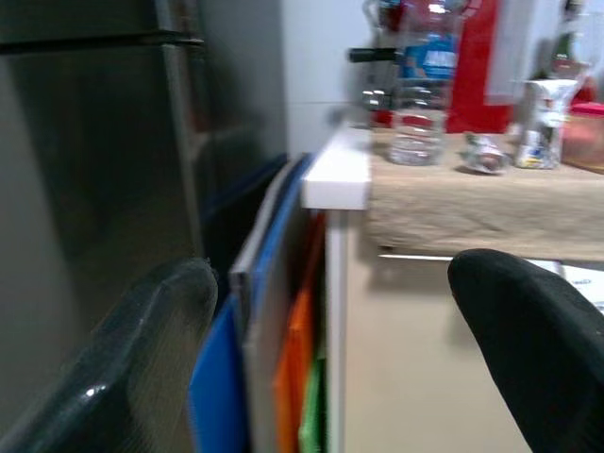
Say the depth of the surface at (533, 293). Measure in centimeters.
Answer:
I'd say 7.0cm.
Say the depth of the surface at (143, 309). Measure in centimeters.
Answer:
I'd say 6.8cm.
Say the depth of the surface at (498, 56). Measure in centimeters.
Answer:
I'd say 62.8cm.
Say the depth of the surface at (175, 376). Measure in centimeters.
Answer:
I'd say 7.5cm.
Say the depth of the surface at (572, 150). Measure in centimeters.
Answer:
I'd say 44.1cm.
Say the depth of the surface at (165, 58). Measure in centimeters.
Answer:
I'd say 38.6cm.
